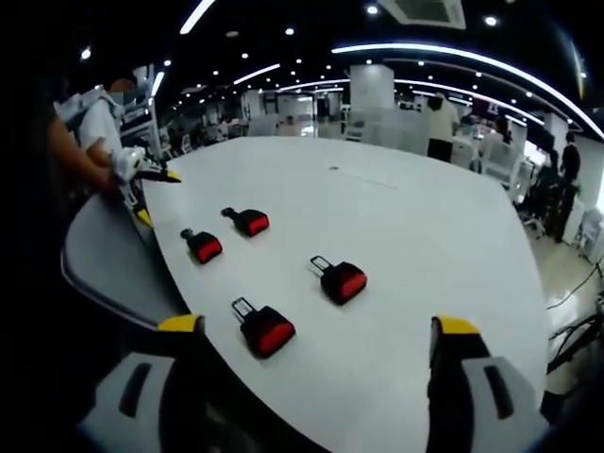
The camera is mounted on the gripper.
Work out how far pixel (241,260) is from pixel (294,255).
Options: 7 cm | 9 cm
9 cm
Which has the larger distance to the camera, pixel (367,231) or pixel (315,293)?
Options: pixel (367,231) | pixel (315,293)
pixel (367,231)
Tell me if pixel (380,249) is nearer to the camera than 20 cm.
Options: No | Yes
No
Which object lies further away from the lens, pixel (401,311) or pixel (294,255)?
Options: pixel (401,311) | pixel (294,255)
pixel (294,255)
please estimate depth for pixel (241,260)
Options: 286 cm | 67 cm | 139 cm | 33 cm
33 cm
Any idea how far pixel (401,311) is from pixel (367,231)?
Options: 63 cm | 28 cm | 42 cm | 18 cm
18 cm
